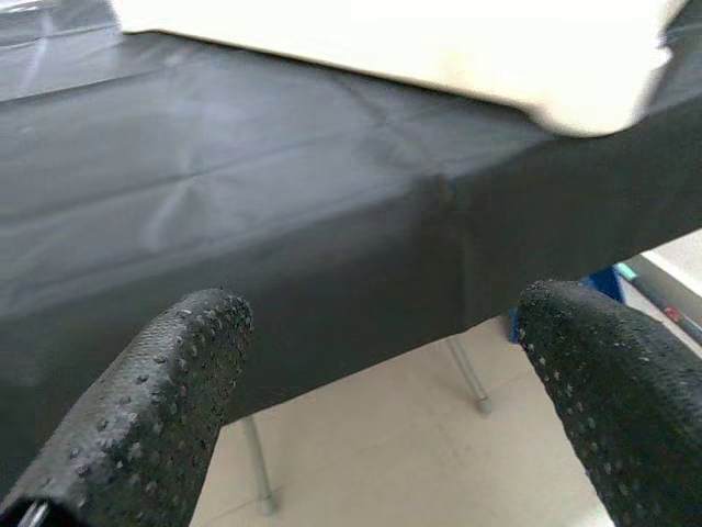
Prompt: Which one's further back, pixel (63, 238) or pixel (171, 37)?
Response: pixel (171, 37)

Prompt: depth from camera for pixel (193, 397)
I need it in cm. No need to be exact.
Response: 7 cm

Prompt: How far off is pixel (570, 411) from whoever took this picture in cm? No need to be exact.
Response: 8 cm

